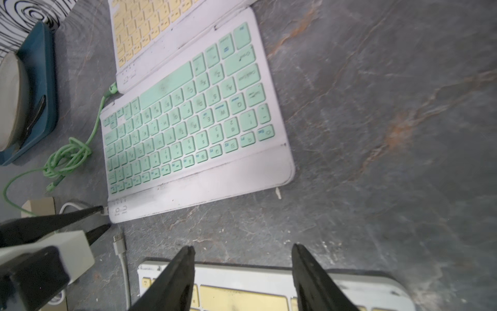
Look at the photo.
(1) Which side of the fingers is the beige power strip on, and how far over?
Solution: left by 35.4 cm
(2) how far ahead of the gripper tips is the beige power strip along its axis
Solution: 16.8 cm
